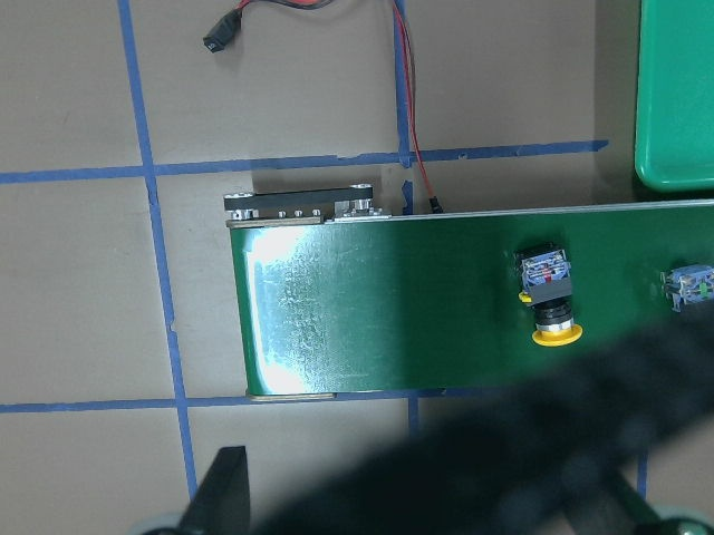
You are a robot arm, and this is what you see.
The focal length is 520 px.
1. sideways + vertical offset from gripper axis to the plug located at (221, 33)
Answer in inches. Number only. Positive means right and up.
(-5.2, 8.8)
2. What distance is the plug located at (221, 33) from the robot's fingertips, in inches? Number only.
15.8
